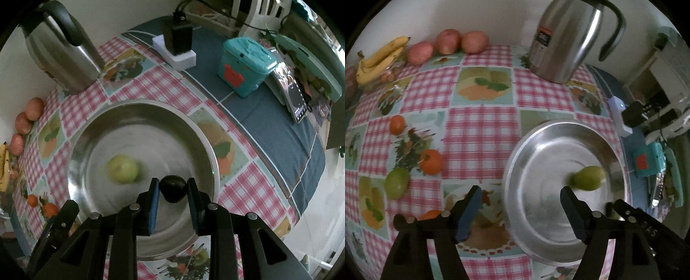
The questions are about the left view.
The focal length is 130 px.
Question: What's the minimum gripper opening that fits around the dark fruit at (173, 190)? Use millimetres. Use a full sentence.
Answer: The true width of the dark fruit at (173, 190) is 25 millimetres.

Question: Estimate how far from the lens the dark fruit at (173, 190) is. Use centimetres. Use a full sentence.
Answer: The estimated depth of the dark fruit at (173, 190) from the camera is 11.5 centimetres.

